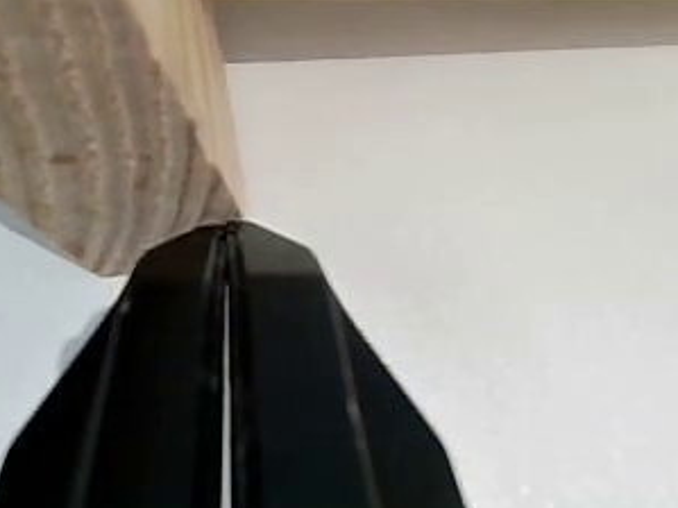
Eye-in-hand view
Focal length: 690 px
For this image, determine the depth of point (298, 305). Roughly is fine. 8 centimeters
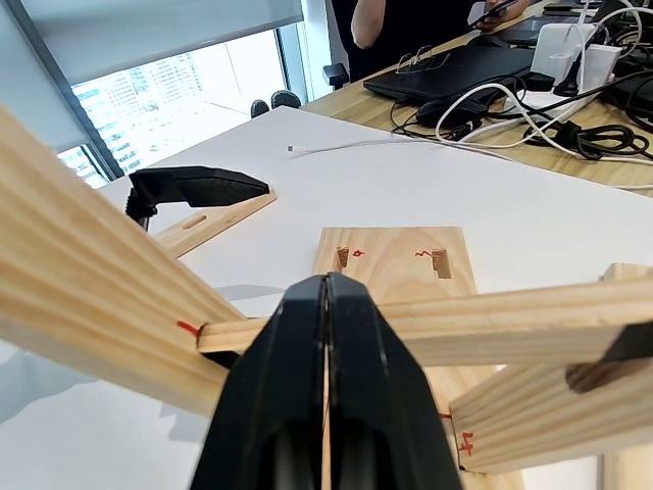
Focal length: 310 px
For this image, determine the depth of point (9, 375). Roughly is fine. 26 centimeters
